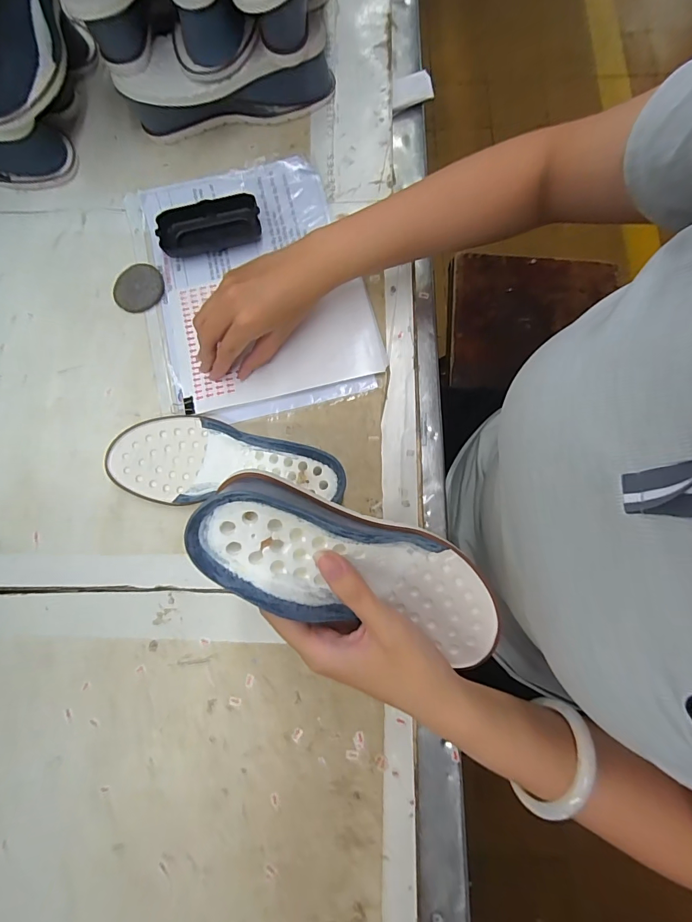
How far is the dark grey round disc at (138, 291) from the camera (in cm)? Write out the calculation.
Edge pixels: (112, 289), (164, 289)
True span ~ 5.8 cm
Apparent span = 164 - 112 = 52 px
Focal length ~ 410 px
Depth = focal length * true span / apparent span = 410 * 5.8 / 52 = 45.7 cm
